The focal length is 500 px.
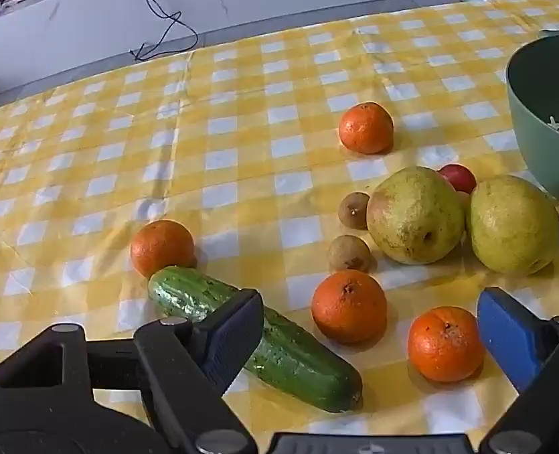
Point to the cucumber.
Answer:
(266, 347)

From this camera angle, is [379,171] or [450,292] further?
[379,171]

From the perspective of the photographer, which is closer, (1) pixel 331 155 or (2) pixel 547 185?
(2) pixel 547 185

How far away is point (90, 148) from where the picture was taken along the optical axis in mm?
517

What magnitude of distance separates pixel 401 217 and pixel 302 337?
0.094 metres

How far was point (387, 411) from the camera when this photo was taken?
10.08 inches

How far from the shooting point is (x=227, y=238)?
379 mm

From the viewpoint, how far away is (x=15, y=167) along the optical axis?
1.719 ft

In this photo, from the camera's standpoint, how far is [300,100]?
504 mm

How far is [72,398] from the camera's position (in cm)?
7.3

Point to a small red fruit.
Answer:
[458,176]

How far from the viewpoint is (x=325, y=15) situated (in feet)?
5.534

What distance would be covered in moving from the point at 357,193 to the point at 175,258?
0.138m

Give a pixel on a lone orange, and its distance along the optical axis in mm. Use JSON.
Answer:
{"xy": [365, 127], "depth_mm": 400}

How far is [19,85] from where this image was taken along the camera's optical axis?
1762 mm

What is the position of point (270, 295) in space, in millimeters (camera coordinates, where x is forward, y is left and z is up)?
(332, 7, -46)

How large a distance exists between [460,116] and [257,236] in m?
0.221

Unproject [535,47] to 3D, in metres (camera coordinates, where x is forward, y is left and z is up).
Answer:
(0.359, -0.212, 0.149)

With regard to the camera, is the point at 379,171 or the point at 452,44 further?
the point at 452,44

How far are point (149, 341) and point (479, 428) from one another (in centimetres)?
20.8
